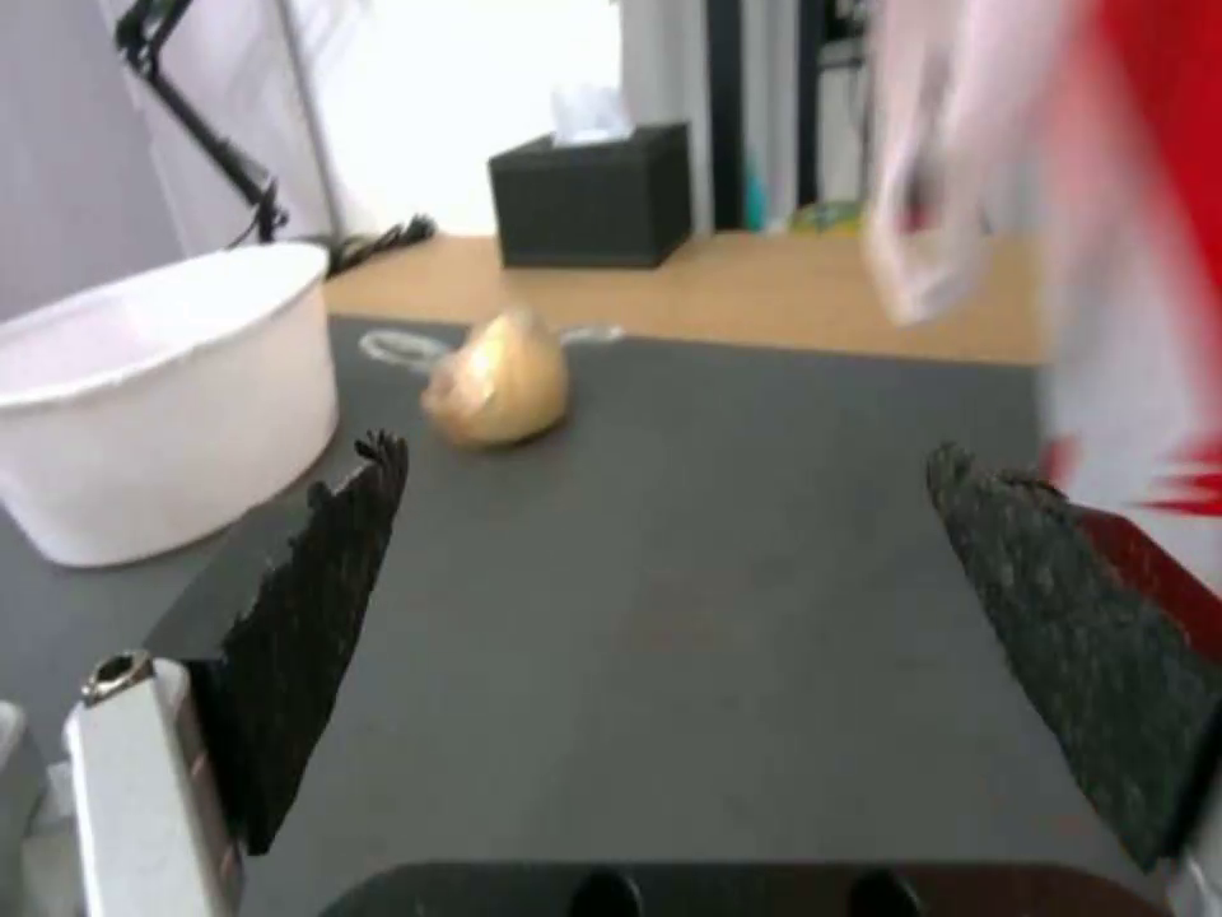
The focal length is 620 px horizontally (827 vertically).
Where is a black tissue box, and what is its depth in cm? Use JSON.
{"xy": [600, 205], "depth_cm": 65.3}
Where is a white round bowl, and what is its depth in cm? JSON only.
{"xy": [167, 396], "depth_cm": 32.4}
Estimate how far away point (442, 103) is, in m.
0.848
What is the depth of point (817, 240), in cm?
65.1
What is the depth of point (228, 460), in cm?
35.8
